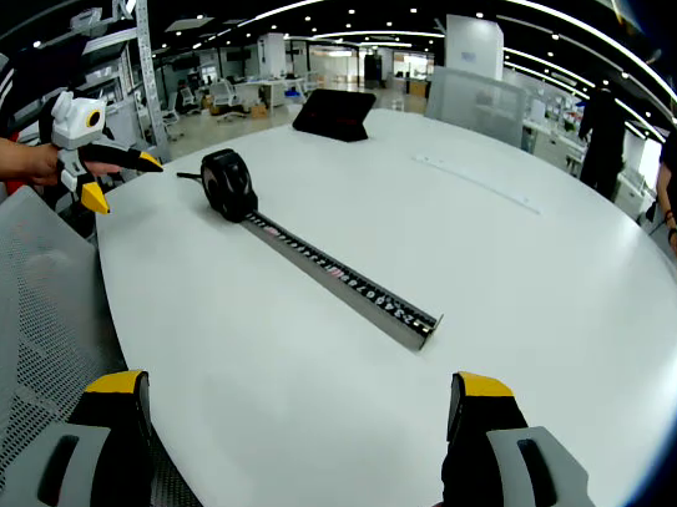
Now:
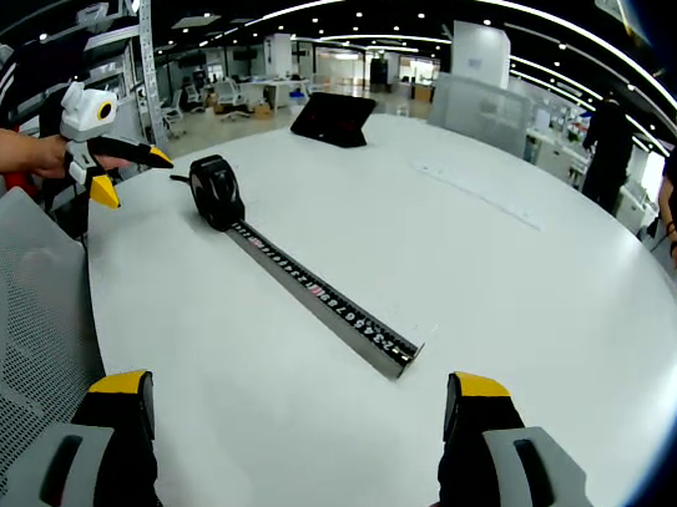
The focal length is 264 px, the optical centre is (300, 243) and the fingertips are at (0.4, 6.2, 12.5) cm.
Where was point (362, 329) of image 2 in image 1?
[382, 305]
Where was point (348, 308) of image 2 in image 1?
[368, 287]
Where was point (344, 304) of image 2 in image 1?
[364, 283]
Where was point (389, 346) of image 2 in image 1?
[410, 320]
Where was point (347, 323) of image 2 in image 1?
[368, 300]
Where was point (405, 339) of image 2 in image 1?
[424, 313]
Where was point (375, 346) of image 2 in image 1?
[397, 320]
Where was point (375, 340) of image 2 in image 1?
[396, 315]
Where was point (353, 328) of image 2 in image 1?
[374, 304]
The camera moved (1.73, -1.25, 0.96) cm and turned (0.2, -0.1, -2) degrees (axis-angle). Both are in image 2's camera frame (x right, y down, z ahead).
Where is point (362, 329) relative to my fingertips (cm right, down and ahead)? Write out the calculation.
Match in image 1: (382, 305)
Lens distortion: too large to triangulate
Depth by eye ≈ 19.0 cm
Right of the camera ≈ 4.7 cm
Down from the camera ≈ 6.5 cm
From the fingertips = (right, down, depth) - fingertips = (4.7, 6.5, 19.0) - (0.4, 6.2, 12.5) = (4.3, 0.3, 6.5) cm
Would the fingertips close on that exact spot? no
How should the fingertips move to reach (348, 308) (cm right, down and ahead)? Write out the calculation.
Match in image 1: (368, 287)
Lens distortion: small
With the camera's turn undone = (368, 287) rotated by (-0.2, 0.1, 2) degrees = (367, 290)
Shift in x = 367 - 348 = 19 px
Pixels from centre = 367 - 300 = 67 px
Depth = (focal length · move right - pixels from centre · move ahead) / shift = (264 · 1.73 - 67 · 0.96) / 19 = (456.72 - 64.32) / 19 = 392.4 / 19 = 20.7 cm
Right of the camera ≈ 3.9 cm
Down from the camera ≈ 5.2 cm
From the fingertips = (right, down, depth) - fingertips = (3.9, 5.2, 20.7) - (0.4, 6.2, 12.5) = (3.5, -1.0, 8.2) cm
Would the fingertips close on that exact spot? no
